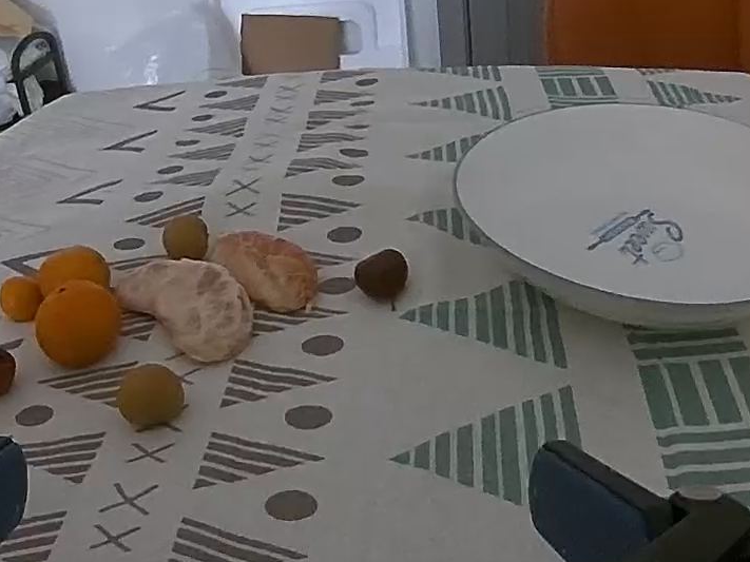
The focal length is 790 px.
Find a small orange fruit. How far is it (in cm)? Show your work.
Position in the image: (78, 323)
Opposite edges: (46, 355), (110, 292)
Apparent size = sqrt((110 - 46)^2 + (355 - 292)^2) = 90 px
Real size: about 4.3 cm
Depth = focal length * real size / apparent size = 790 * 4.3 / 90 = 37.7 cm
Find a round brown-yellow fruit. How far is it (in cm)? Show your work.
Position in the image: (148, 399)
Opposite edges: (116, 404), (183, 387)
Apparent size = sqrt((183 - 116)^2 + (404 - 387)^2) = 69 px
Real size: about 2.9 cm
Depth = focal length * real size / apparent size = 790 * 2.9 / 69 = 33.2 cm
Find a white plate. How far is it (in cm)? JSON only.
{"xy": [640, 213], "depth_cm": 39.7}
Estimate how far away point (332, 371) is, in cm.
33.7
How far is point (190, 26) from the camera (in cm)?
175.7
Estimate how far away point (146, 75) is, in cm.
179.7
